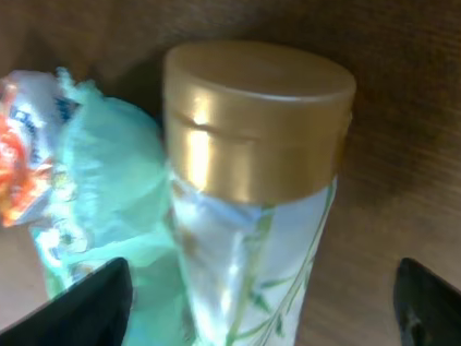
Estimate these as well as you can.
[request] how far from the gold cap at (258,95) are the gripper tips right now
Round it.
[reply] 5 centimeters.
